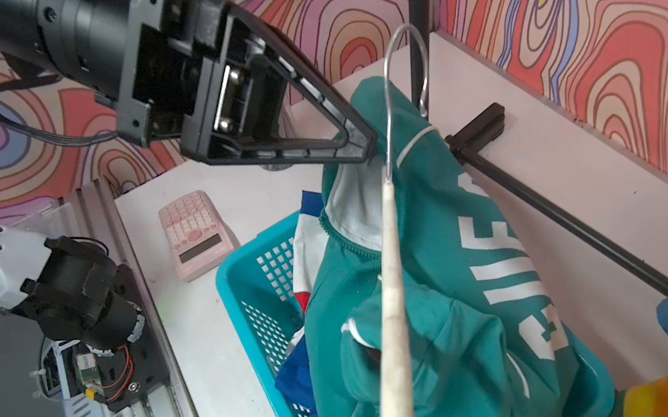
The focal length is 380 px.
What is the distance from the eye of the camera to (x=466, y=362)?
0.231m

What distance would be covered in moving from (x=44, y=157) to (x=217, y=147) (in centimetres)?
62.1

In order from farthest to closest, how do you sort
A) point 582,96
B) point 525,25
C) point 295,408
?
point 525,25 → point 582,96 → point 295,408

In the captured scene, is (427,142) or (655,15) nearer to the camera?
(427,142)

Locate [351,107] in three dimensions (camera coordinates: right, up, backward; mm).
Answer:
(11, 47, -205)

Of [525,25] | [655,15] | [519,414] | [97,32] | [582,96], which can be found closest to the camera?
[97,32]

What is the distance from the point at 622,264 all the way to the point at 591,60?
1.098 feet

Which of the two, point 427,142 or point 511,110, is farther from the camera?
point 511,110

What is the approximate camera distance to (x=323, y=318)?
33.2 cm

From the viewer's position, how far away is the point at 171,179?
0.715 meters

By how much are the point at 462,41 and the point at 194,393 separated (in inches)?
31.39

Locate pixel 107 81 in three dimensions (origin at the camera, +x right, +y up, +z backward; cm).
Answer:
(-10.9, 5.7, -21.7)

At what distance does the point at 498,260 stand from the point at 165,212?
526mm

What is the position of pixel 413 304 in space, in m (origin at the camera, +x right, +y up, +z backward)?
(0.049, -0.054, -0.223)

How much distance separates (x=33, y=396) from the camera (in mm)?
511

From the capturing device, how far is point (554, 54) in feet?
2.158

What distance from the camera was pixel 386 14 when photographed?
2.778ft

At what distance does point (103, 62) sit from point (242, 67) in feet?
0.225

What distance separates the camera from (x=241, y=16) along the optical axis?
189 mm

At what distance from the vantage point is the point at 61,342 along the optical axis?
1.802 feet

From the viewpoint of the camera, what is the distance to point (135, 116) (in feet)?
0.627

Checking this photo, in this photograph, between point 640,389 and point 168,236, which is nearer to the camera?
point 640,389

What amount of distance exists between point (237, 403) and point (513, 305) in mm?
339
